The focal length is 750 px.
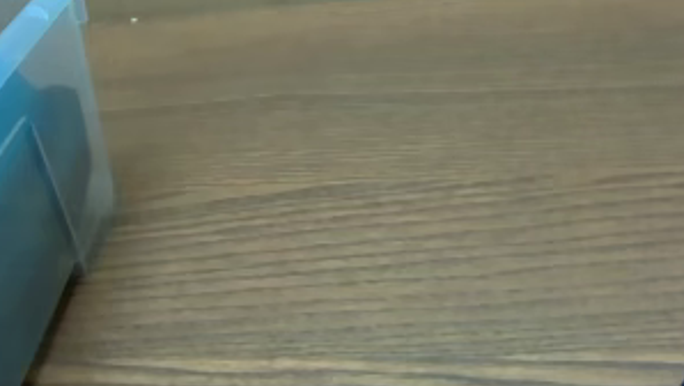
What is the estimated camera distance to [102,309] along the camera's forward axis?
0.36 m

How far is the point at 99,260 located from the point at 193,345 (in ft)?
0.28

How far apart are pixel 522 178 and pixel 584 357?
121 mm

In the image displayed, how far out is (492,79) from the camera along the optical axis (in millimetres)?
488

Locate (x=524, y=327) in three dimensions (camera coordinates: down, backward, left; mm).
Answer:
(56, -322, -77)

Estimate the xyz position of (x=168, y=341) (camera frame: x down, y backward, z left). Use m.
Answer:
(0.066, -0.338, 0.078)

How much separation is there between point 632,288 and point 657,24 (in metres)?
0.27

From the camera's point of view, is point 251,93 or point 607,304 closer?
point 607,304

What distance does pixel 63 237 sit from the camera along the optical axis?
1.171ft

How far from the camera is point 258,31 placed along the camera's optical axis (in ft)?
1.93

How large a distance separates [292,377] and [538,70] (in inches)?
11.11

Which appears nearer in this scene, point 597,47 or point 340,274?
point 340,274

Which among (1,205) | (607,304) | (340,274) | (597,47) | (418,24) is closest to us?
(1,205)

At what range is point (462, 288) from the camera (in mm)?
344

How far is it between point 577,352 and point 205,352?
0.16m

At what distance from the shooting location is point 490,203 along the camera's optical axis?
0.39 meters

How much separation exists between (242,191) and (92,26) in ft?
1.00

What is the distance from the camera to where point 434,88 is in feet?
1.60

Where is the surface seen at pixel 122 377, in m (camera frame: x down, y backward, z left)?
(0.079, -0.324, 0.094)

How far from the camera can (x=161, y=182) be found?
43.5 cm

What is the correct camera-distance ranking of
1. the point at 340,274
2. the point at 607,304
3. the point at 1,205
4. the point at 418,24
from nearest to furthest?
the point at 1,205, the point at 607,304, the point at 340,274, the point at 418,24

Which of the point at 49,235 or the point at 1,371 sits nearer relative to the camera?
the point at 1,371

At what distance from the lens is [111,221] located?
412 millimetres
